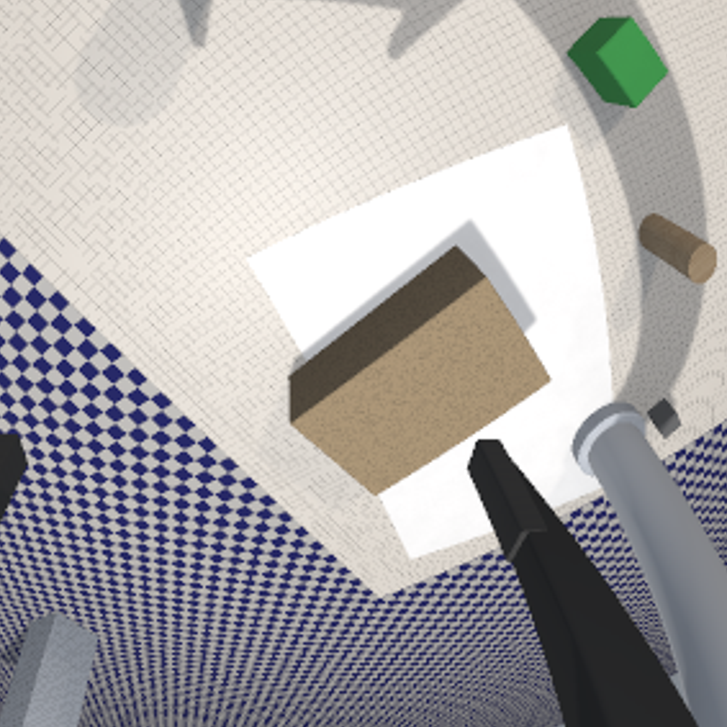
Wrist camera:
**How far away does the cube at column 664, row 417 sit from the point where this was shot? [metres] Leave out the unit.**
0.494

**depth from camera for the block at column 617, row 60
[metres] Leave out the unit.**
0.281

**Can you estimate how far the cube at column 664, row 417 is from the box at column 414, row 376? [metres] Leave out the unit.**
0.329

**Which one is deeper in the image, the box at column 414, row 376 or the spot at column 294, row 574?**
spot at column 294, row 574

